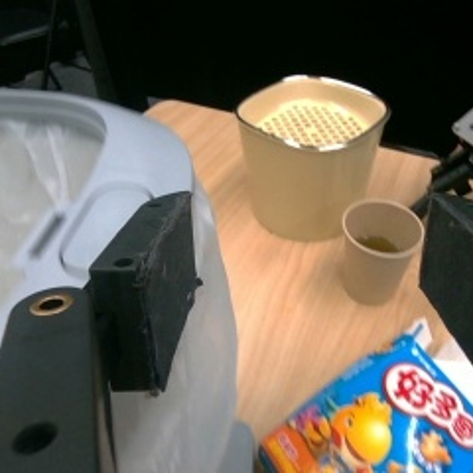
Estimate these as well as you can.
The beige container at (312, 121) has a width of 5.6 inches.
